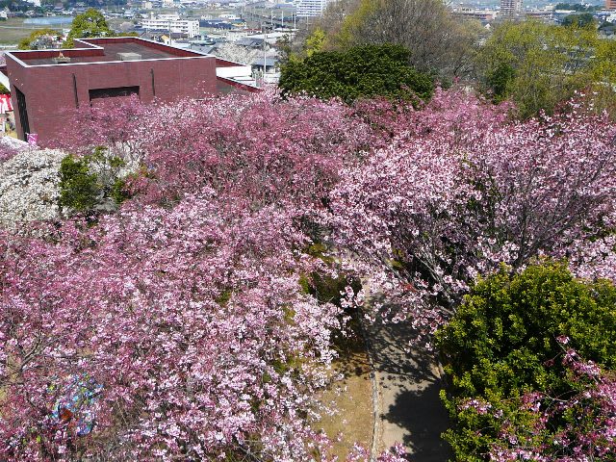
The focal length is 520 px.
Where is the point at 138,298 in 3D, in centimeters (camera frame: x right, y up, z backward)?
(-326, -130, -1006)

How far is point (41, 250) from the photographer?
13281 mm

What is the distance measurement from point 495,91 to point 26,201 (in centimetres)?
3407

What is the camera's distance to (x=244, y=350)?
961 centimetres

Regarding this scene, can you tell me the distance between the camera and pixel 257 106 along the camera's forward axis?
2273cm

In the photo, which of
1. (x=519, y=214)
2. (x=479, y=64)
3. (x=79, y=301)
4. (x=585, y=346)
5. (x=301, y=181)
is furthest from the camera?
(x=479, y=64)

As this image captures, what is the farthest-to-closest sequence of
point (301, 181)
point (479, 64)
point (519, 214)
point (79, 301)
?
point (479, 64)
point (301, 181)
point (519, 214)
point (79, 301)

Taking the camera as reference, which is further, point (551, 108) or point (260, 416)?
point (551, 108)

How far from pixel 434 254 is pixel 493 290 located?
3.63 meters

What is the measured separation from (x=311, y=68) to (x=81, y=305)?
2225 cm

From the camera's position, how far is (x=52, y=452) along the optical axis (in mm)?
8578

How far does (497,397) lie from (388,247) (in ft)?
16.4

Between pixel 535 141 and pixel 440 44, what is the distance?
3510 centimetres

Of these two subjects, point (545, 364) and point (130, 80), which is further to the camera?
point (130, 80)

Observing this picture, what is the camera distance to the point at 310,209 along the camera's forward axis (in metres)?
15.0

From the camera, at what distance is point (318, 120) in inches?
826

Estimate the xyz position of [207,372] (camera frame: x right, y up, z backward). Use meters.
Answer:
(-1.69, -2.39, -8.82)

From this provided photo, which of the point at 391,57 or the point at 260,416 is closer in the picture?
the point at 260,416

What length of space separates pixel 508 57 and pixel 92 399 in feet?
141

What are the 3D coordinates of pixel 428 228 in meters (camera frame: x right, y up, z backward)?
(3.04, 0.06, -13.20)

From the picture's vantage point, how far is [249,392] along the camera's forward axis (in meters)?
9.81

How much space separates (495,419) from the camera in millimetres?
8516

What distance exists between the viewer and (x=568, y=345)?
8.40m
